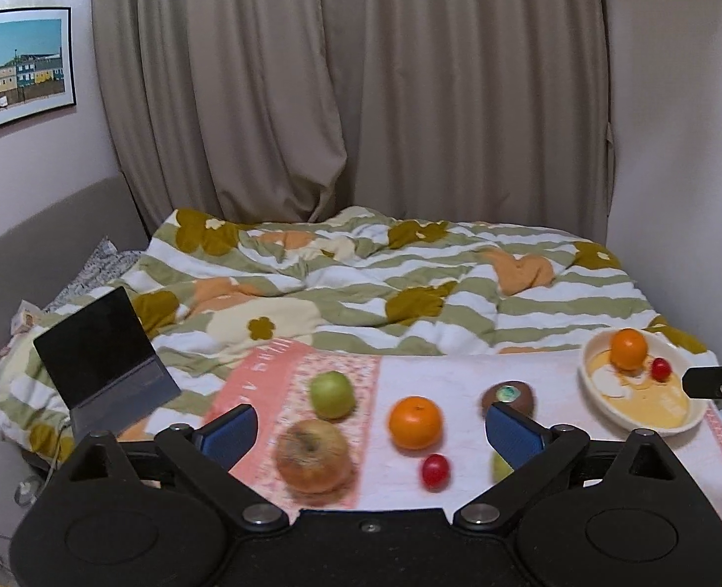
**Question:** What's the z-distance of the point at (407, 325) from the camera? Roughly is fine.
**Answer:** 85 centimeters

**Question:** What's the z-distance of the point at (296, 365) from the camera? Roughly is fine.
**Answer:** 48 centimeters

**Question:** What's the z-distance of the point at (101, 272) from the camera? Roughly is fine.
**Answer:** 113 centimeters

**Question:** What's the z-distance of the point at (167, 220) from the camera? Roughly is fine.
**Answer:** 114 centimeters

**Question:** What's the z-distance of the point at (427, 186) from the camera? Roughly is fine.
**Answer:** 148 centimeters

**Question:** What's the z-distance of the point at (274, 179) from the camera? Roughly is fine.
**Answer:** 142 centimeters

